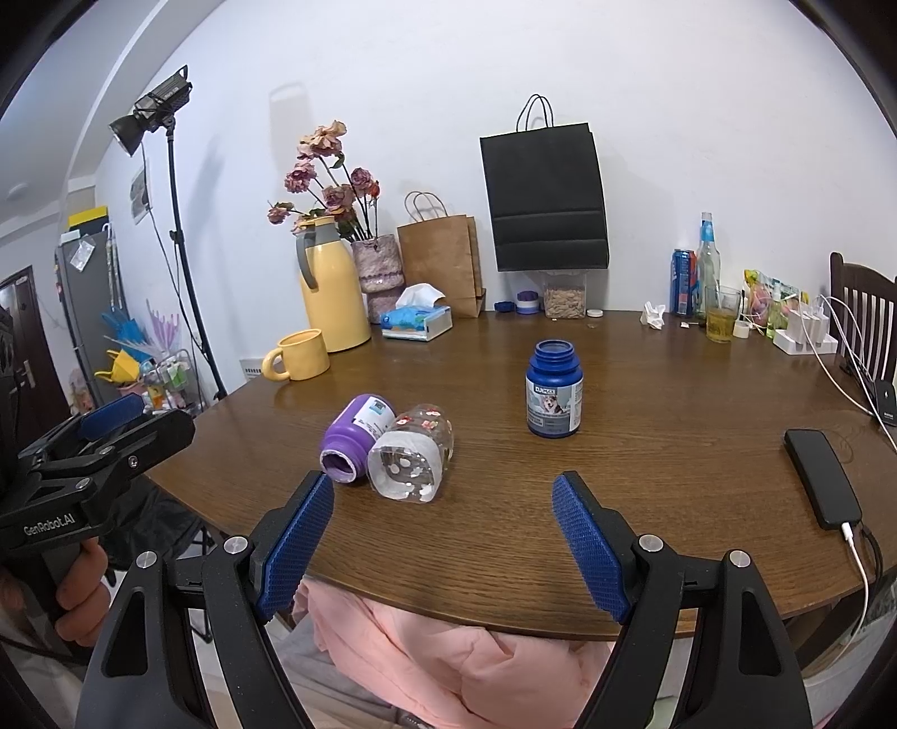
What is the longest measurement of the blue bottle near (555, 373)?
approx. 10.7 centimetres

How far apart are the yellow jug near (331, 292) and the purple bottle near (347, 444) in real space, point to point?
approx. 48.7 centimetres

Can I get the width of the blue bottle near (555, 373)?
approx. 6.0 centimetres

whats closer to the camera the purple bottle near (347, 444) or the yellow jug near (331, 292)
the purple bottle

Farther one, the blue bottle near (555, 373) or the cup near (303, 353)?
the cup

